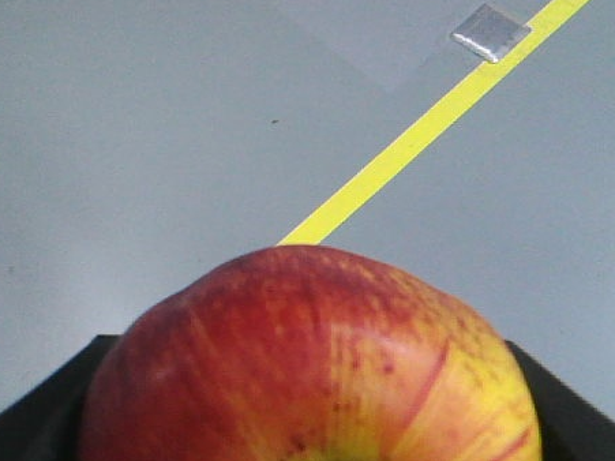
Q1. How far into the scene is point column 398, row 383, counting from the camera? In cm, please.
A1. 8.4 centimeters.

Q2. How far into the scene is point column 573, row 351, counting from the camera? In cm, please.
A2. 112.1 centimeters.

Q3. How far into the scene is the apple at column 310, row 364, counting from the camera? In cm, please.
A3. 8.3 centimeters.

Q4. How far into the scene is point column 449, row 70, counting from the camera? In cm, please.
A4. 139.9 centimeters.

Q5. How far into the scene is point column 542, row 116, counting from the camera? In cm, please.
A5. 131.9 centimeters.

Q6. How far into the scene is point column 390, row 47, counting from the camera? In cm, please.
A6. 144.8 centimeters.

